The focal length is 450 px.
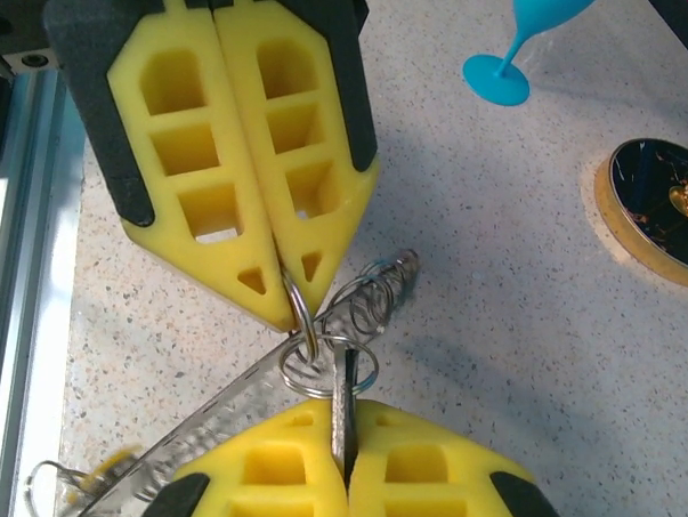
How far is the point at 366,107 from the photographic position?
0.301 ft

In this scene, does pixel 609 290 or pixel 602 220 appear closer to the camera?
pixel 609 290

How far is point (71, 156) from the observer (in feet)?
1.078

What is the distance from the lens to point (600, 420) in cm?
30.7

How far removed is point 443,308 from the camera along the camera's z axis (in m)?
0.325

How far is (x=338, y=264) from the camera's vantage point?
0.316 feet

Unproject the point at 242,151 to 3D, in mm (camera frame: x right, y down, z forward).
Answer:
(-19, -20, 83)

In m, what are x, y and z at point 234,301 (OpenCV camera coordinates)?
(-0.022, 0.009, 0.089)

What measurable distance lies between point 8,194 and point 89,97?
0.969 feet

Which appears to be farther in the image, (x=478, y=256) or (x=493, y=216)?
(x=493, y=216)

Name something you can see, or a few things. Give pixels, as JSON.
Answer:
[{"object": "keyring", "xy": [307, 387]}]

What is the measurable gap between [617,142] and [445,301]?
291 mm

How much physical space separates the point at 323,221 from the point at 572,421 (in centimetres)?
29.0

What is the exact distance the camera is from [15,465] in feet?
0.758

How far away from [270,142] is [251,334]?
0.718 feet

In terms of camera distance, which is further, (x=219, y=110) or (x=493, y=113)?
(x=493, y=113)

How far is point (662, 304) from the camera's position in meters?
0.368

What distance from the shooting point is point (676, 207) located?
397 mm
